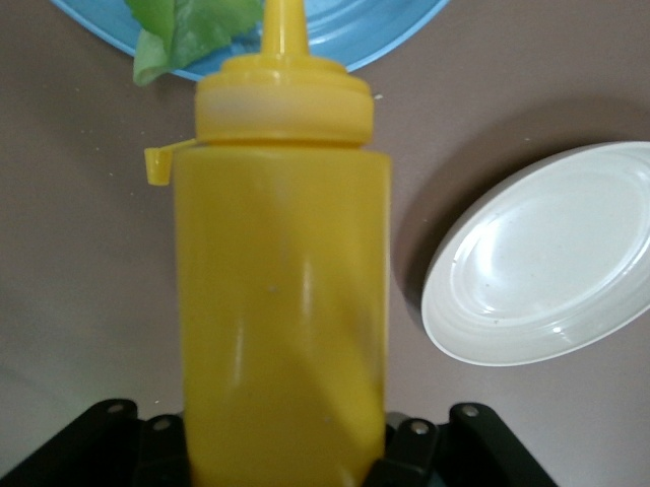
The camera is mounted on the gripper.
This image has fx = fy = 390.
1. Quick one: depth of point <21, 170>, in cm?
About 19.9 cm from the camera.
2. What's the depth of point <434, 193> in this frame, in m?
The camera is 0.242 m from point <434, 193>.
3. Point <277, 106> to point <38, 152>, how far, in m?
Best guess: 0.184 m.
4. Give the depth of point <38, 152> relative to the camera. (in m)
The depth is 0.195 m.
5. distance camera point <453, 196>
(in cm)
It's about 24.5 cm away.
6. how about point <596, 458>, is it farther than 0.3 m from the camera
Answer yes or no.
Yes
